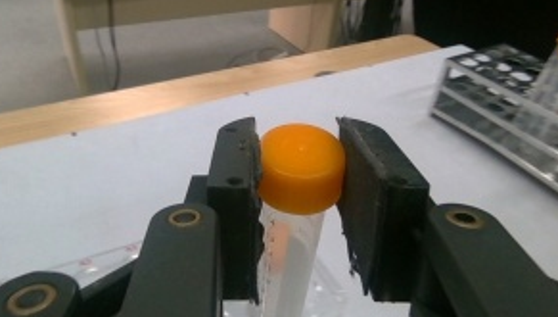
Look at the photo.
<question>Give the depth of the tube at <288, 271> relative to the camera.
1) 11 cm
2) 21 cm</question>
<answer>1</answer>
<question>Which of these two is further from the camera: the metal rack at <549, 139>, the spot at <273, 25>?
1) the metal rack at <549, 139>
2) the spot at <273, 25></question>
<answer>2</answer>
<question>I want to know how far the spot at <20, 0> is from the camera.
1) 173 cm
2) 251 cm</question>
<answer>2</answer>
<question>Tell me if the spot at <480, 223> is beyond 10 cm from the camera.
1) Yes
2) No</question>
<answer>2</answer>
